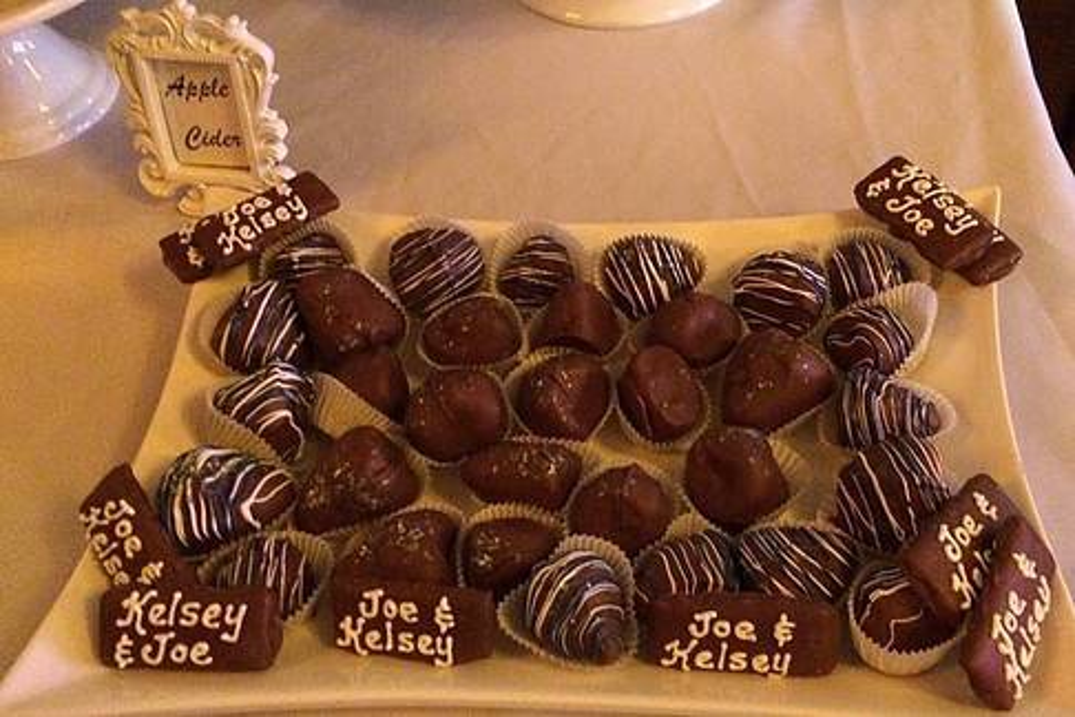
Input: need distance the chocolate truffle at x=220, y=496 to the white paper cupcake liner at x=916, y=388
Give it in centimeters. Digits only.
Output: 25.9
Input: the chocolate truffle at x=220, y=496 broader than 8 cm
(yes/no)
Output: no
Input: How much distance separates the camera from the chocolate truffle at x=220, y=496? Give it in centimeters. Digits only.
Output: 75.5
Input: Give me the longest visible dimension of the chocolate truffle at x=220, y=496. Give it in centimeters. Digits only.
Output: 4.9
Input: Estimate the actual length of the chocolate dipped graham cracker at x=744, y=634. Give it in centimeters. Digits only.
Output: 6.4
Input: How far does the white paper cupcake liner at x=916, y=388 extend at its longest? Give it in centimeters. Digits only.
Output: 5.2
